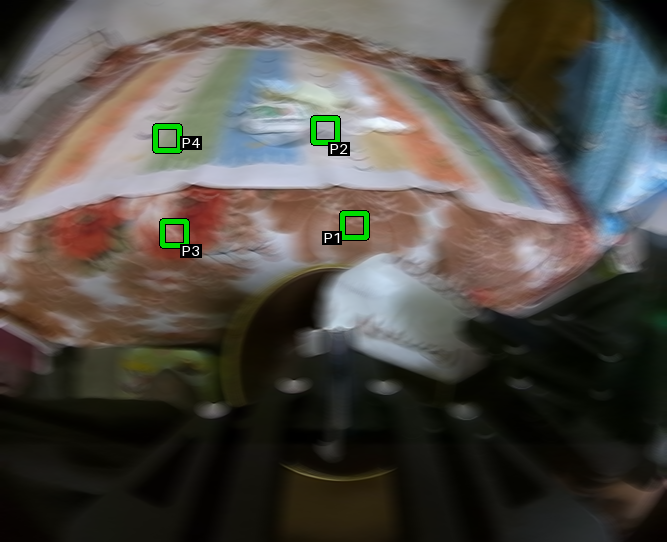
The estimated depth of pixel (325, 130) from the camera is 358 millimetres.
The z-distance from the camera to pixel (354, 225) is 292 millimetres.
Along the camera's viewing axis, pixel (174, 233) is 233 millimetres out.
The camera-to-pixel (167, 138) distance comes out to 280 millimetres.
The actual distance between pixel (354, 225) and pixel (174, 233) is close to 205 millimetres.
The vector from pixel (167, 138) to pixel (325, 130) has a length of 250 millimetres.
